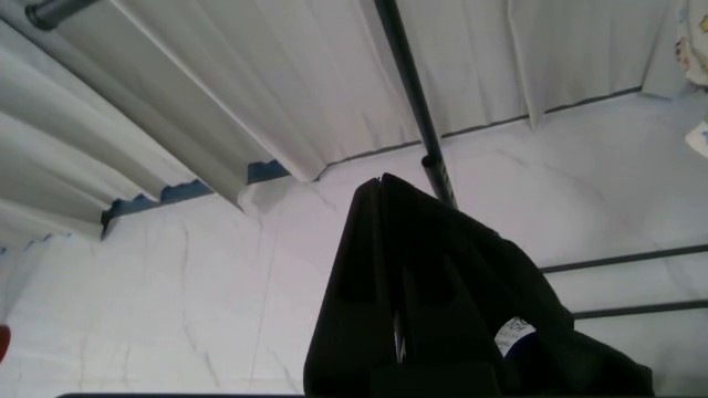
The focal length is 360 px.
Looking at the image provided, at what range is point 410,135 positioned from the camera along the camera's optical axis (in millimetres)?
1408

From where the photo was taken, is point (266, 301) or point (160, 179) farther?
point (160, 179)

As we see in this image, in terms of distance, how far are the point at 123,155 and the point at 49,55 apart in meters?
0.624

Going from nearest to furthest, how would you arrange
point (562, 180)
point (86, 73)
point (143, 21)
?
point (143, 21) → point (86, 73) → point (562, 180)

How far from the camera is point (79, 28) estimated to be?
0.960m

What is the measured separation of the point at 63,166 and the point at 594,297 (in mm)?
2040

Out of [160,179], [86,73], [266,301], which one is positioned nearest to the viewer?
[86,73]

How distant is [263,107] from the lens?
120.4 cm

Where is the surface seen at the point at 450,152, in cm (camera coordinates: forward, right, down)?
(143.3, 39.6, -20.0)

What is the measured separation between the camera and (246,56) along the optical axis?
106.6cm

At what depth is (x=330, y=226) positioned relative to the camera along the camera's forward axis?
145.7cm

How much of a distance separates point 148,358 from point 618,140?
1936 millimetres

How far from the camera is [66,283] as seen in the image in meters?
1.902

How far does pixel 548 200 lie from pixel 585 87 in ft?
1.435

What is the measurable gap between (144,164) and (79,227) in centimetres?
60.2

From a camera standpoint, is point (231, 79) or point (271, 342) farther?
point (271, 342)

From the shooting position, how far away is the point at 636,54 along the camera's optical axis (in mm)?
1139

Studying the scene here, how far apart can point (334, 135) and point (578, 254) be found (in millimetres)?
926

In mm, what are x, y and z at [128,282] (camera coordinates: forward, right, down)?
(1719, -1071, 387)

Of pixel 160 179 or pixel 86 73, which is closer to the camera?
pixel 86 73

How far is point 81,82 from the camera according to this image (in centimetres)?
100.6

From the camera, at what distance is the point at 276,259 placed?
1463 millimetres

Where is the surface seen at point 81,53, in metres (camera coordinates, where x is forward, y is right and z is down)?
(0.965, -0.733, -0.405)
